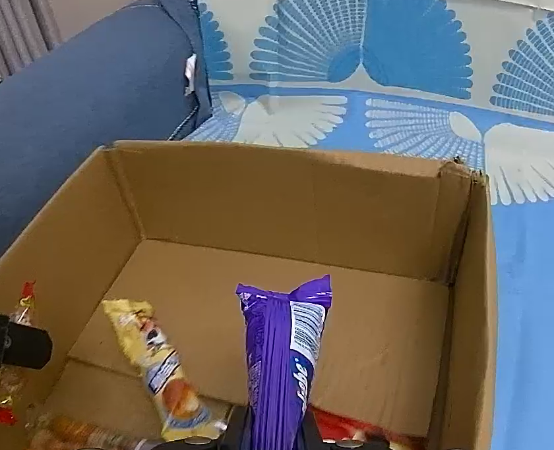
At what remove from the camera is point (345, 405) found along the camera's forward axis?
28.6 cm

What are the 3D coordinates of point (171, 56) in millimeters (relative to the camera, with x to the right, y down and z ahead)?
(-125, -206, 565)

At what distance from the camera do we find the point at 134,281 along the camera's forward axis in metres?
0.388

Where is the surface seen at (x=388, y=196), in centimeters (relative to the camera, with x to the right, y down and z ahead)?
(7.3, -2.0, 32.1)

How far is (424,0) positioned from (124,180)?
0.383 metres

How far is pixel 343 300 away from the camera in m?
0.352

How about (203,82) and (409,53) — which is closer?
(409,53)

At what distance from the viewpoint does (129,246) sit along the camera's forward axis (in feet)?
1.341

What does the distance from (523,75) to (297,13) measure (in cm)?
27.4

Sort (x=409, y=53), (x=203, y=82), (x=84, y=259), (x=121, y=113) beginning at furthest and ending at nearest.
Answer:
(x=203, y=82), (x=409, y=53), (x=121, y=113), (x=84, y=259)

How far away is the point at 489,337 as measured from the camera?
0.197 meters

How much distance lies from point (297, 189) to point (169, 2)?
40.0cm

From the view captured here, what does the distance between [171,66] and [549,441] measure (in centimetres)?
53.6

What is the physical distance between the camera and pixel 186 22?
59.2cm

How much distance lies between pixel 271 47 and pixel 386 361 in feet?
1.406

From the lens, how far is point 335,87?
1.973 ft

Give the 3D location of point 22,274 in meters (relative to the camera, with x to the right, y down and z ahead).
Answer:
(-0.168, 0.028, 0.294)

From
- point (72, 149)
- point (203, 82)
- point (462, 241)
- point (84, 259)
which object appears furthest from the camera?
point (203, 82)

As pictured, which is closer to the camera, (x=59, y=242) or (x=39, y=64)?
(x=59, y=242)

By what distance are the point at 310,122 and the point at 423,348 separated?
13.99 inches

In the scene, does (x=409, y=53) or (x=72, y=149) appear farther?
(x=409, y=53)

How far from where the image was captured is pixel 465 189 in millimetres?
293

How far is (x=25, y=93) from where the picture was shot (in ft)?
1.464
